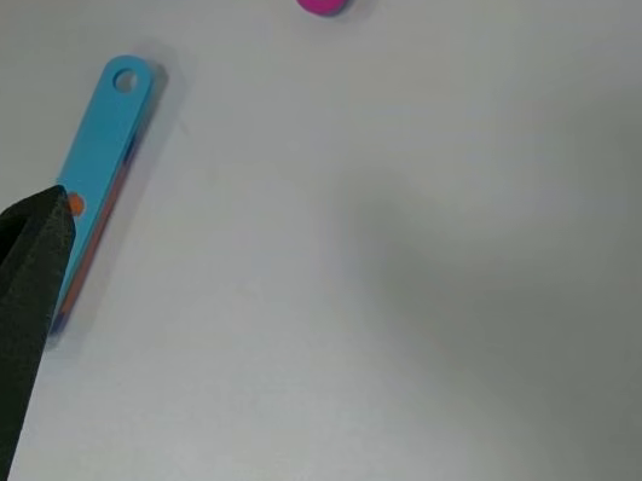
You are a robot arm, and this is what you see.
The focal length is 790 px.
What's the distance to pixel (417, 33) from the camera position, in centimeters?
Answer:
About 29.3 centimeters.
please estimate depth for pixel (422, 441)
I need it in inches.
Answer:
10.5 inches from the camera.
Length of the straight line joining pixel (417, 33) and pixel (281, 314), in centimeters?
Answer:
Roughly 11.6 centimeters in a straight line.
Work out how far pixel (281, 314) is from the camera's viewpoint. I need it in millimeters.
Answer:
281 millimeters from the camera.
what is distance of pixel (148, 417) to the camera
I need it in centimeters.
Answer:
Looks like 28.1 centimeters.
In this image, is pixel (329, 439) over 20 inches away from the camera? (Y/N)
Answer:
N
